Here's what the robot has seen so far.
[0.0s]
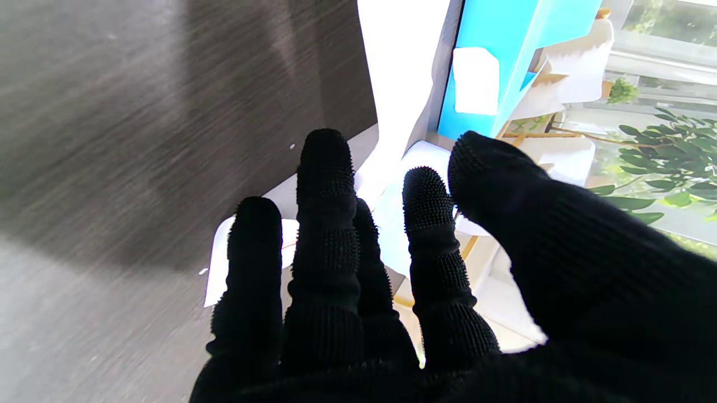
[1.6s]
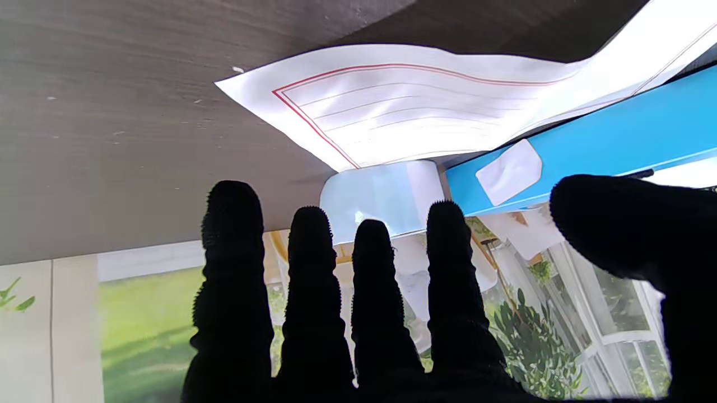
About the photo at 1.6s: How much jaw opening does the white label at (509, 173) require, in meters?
0.041 m

